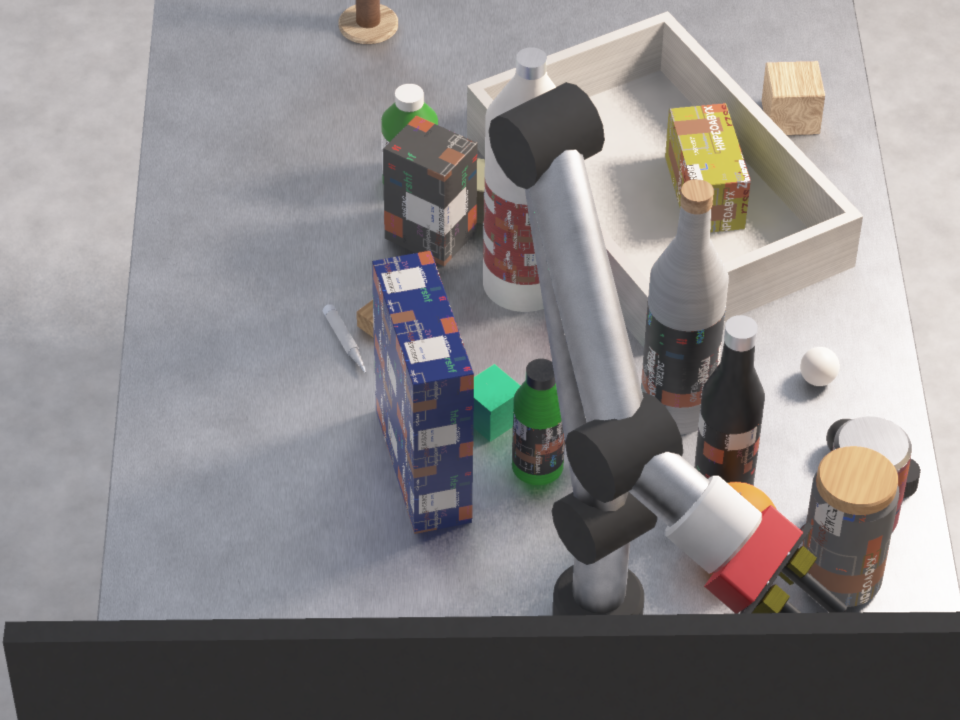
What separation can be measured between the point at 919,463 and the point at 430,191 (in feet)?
1.88

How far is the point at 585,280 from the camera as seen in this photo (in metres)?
2.20

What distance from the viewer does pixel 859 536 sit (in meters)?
2.50

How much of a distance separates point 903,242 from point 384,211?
4.675 ft

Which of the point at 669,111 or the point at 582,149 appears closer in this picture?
the point at 582,149

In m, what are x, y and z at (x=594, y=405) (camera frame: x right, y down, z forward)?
(0.092, 0.037, 2.194)

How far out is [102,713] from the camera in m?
2.12

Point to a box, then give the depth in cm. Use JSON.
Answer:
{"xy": [430, 189], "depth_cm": 282.1}

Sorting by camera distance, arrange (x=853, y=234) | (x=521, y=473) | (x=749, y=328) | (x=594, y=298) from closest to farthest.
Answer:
(x=594, y=298) < (x=749, y=328) < (x=521, y=473) < (x=853, y=234)

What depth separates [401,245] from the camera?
9.545 ft

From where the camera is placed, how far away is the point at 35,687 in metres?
2.09

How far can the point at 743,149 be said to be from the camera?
3.00 metres

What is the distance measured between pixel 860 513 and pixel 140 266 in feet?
2.79

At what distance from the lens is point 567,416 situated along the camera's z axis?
2383mm

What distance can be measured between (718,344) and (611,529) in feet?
1.00

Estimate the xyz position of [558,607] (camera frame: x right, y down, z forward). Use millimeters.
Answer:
(73, 231, 2540)

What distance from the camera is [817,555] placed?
2.54 metres

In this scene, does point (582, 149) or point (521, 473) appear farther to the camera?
point (521, 473)
